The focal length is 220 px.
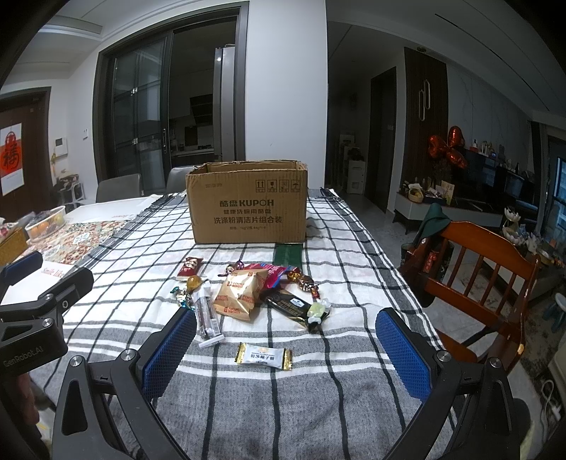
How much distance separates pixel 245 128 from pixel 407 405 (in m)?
1.566

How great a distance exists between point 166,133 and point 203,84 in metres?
2.002

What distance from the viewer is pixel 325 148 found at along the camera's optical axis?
4.570 ft

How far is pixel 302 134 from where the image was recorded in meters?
1.353

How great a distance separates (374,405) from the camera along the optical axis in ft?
0.467

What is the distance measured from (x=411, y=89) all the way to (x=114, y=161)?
3.087 metres

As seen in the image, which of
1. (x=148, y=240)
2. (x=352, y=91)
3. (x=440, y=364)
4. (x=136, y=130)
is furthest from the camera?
(x=352, y=91)

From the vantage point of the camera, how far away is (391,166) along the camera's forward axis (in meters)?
2.359

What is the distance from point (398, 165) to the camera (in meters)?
2.188

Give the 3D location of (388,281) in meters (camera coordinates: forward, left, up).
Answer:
(0.302, -0.156, -0.058)

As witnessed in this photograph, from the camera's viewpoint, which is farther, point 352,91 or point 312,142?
point 352,91

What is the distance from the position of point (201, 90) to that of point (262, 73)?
2.222 metres

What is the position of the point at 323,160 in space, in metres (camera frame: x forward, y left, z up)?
(1.435, -0.258, 0.579)

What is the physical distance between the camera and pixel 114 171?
146.8 centimetres

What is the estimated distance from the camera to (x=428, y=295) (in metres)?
0.471

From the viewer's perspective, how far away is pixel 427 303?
48.8 centimetres

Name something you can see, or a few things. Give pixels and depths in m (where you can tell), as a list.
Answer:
- clear stick pack (207, 315)
- red packet (190, 266): 0.312 m
- black bar (290, 306): 0.253 m
- open brown cardboard box (248, 203): 0.370 m
- wooden chair (489, 306)
- tan biscuit pack (241, 292): 0.245 m

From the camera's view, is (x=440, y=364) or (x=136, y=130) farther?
(x=136, y=130)
